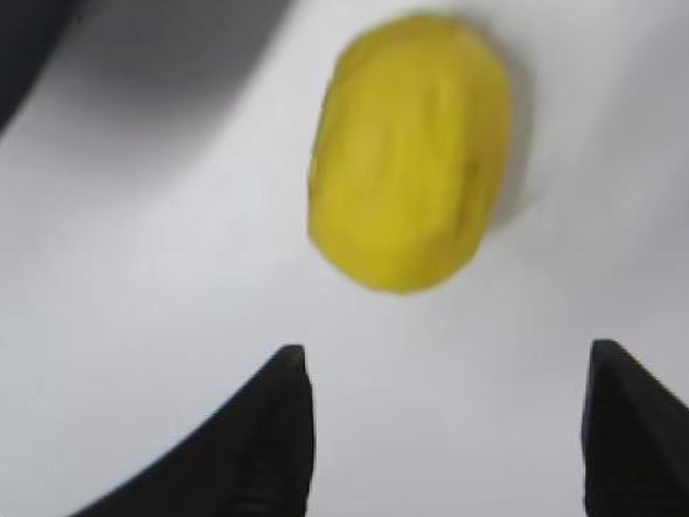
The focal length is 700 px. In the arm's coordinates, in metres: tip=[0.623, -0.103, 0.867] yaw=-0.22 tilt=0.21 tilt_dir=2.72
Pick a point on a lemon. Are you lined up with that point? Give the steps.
Lemon: at (410, 151)
Spot straight below the gripper: (501, 211)
Gap right in the picture ≈ -0.018 m
Gap up in the picture ≈ 0.027 m
Picture right, in the arm's axes = (cos(yaw), sin(yaw)) = (cos(-0.22), sin(-0.22)) = (0.976, -0.218)
Picture up, in the arm's axes = (-sin(yaw), cos(yaw)) = (0.218, 0.976)
Move = gap right × picture right + gap up × picture up = -0.018 × (0.976, -0.218) + 0.027 × (0.218, 0.976) = (-0.012, 0.030) m
New position = tip + move = (0.623, -0.103) + (-0.012, 0.030) = (0.611, -0.073) m
Distance to move = √((-0.012)² + 0.030²) = 0.032 m
Lined up (within 0.02 m)? 0.032 ≥ 0.02, so no
